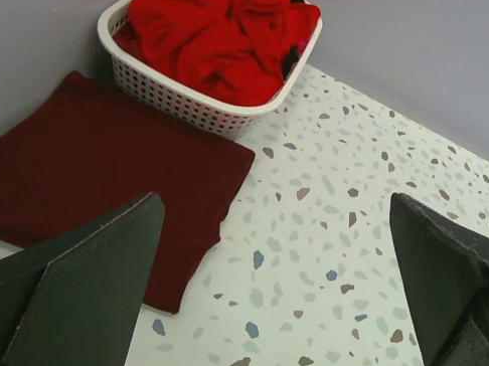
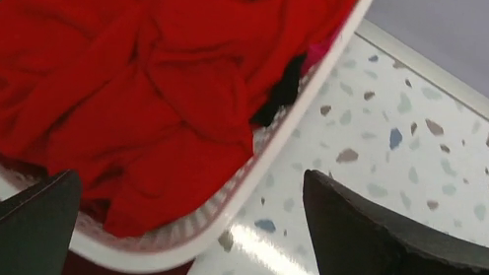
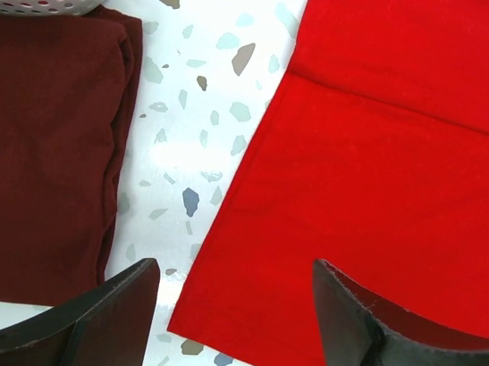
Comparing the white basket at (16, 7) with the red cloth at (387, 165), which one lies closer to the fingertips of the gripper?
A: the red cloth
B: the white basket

A

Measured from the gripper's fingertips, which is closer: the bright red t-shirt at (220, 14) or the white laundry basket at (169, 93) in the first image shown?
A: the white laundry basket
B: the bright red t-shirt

A

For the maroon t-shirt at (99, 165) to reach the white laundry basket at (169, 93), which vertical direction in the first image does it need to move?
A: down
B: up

B

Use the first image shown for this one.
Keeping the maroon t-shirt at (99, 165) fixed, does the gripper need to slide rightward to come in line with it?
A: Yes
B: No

B

